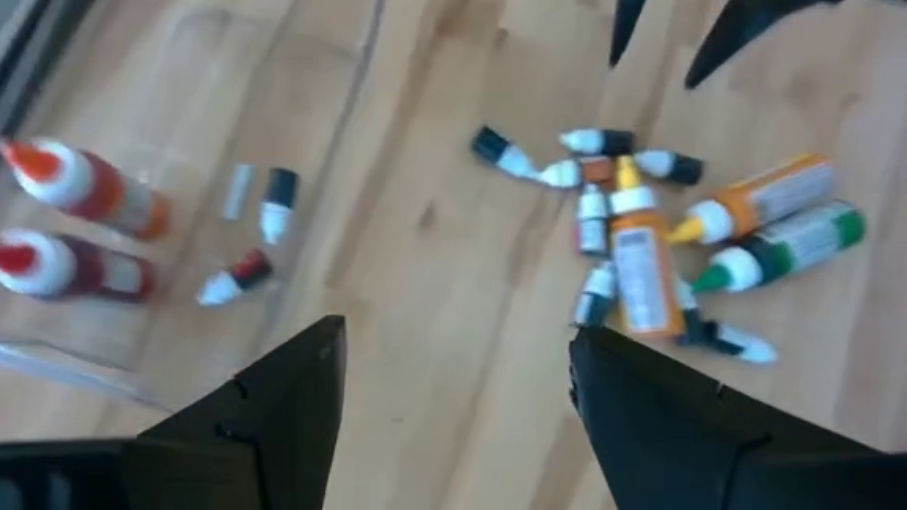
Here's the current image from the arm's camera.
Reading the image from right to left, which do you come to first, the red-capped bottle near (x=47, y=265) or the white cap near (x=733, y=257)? The white cap.
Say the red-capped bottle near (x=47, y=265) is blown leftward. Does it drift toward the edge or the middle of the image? The edge.
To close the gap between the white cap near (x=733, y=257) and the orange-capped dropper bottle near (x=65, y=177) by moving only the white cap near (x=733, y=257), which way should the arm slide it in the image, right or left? Left.
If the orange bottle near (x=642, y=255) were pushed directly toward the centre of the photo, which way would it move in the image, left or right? Left.
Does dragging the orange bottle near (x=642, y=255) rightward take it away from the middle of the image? Yes.
